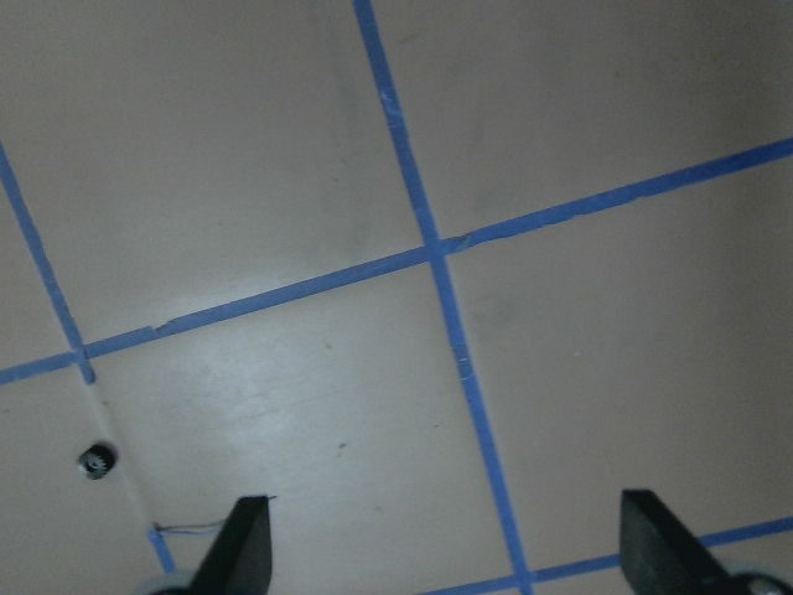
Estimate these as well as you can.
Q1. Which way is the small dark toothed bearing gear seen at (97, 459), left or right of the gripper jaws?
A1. Left.

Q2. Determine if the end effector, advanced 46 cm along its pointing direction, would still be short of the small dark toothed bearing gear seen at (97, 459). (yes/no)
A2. No.

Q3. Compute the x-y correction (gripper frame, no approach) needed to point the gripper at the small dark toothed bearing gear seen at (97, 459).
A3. Left by 22.2 cm, down by 8.0 cm.

